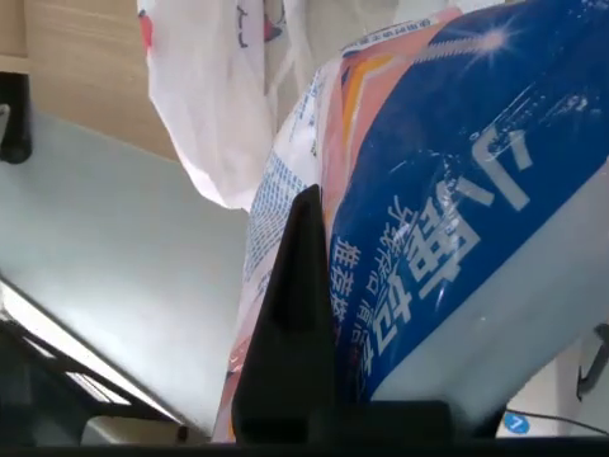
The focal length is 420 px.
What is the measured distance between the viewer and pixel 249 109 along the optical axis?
32.7 centimetres

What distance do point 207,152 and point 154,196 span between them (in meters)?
1.418

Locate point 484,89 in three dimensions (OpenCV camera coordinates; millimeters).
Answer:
(28, -22, 64)

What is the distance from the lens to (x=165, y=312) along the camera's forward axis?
1.694 meters

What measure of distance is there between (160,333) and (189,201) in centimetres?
60.9

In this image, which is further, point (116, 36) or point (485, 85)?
point (116, 36)

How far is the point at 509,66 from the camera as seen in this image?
0.206 ft

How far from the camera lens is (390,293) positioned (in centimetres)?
7.3

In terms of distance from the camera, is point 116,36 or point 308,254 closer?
point 308,254

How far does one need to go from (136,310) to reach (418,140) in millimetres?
1912

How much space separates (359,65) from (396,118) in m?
0.021

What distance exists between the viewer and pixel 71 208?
1.914 m

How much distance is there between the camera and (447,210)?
6.5 cm

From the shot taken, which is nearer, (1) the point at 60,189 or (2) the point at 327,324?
(2) the point at 327,324

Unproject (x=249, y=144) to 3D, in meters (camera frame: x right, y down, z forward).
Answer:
(-0.043, -0.067, 0.328)

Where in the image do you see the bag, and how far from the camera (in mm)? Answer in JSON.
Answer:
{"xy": [213, 102], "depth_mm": 300}

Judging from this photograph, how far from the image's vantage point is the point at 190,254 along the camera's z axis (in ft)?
5.121

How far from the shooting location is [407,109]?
0.243ft

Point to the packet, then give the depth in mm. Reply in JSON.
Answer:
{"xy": [492, 216], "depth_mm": 60}
